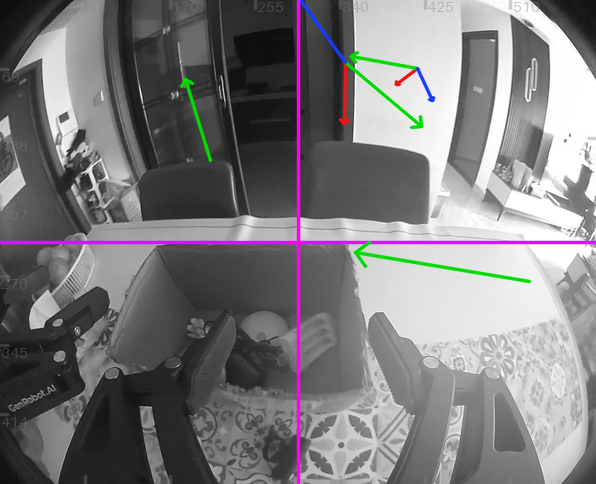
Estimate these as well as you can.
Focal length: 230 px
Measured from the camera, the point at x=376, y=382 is 0.27 m away.
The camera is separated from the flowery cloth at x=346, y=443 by 0.21 m.
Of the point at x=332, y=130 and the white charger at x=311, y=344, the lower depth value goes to the white charger at x=311, y=344.
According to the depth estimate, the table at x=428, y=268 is 0.40 m from the camera.
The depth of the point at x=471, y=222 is 1.73 m.
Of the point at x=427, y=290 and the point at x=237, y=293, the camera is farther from the point at x=427, y=290.
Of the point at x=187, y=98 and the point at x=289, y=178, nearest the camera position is the point at x=187, y=98.
